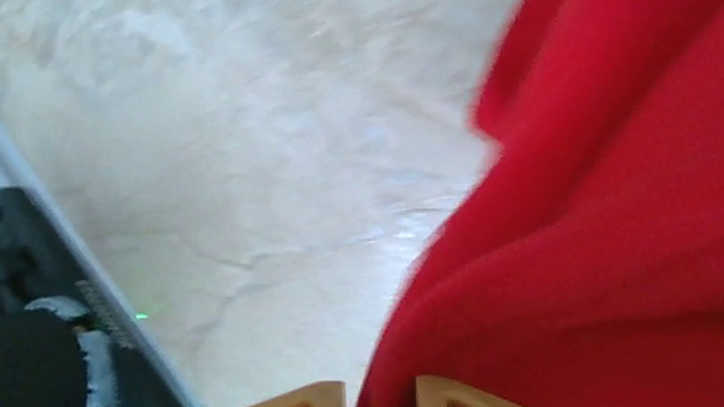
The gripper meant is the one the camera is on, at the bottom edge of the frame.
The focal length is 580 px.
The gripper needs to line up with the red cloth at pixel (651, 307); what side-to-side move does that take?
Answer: Looks like 6 centimetres to the right.
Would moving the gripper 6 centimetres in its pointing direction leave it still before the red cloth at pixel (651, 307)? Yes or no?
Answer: no
